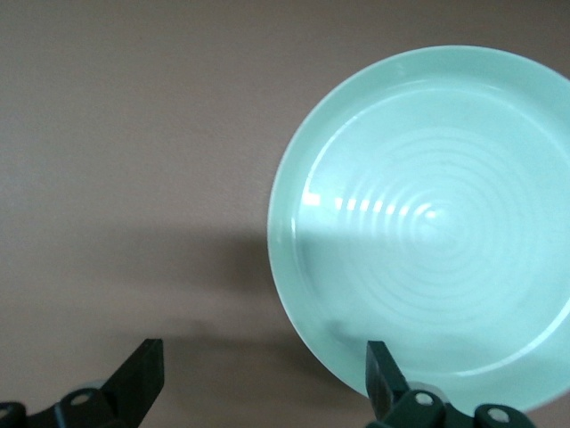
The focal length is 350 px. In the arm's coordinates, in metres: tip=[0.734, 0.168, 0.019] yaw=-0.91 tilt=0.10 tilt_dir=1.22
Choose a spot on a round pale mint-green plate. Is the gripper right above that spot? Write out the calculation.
Round pale mint-green plate: at (428, 222)
Going straight down, the gripper lands at: (271, 330)
Gap right in the picture: about 0.087 m
Gap up in the picture: about 0.058 m
Picture right, in the arm's axes = (cos(yaw), sin(yaw)) = (cos(-0.91), sin(-0.91)) = (0.614, -0.790)
Picture up, in the arm's axes = (-sin(yaw), cos(yaw)) = (0.790, 0.614)
Move = gap right * picture right + gap up * picture up = 0.087 * (0.614, -0.790) + 0.058 * (0.790, 0.614) = (0.099, -0.033) m
Target = tip + move = (0.734, 0.168) + (0.099, -0.033) = (0.833, 0.135) m
Distance to move = sqrt(0.099^2 + (-0.033)^2) = 0.104 m
Lined up (within 0.02 m)? 0.104 >= 0.02, so no
